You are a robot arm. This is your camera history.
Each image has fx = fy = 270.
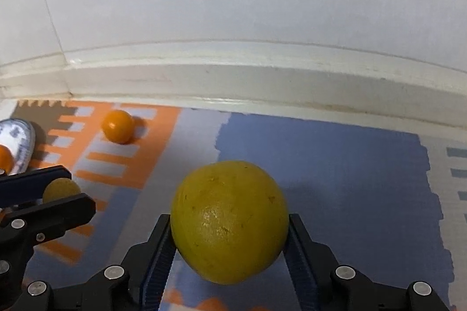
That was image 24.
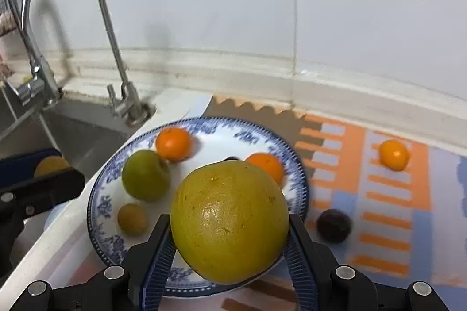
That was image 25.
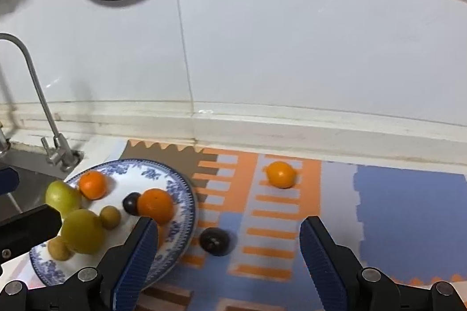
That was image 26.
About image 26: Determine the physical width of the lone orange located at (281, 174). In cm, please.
3.2
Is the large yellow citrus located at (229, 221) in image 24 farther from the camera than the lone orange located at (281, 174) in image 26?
No
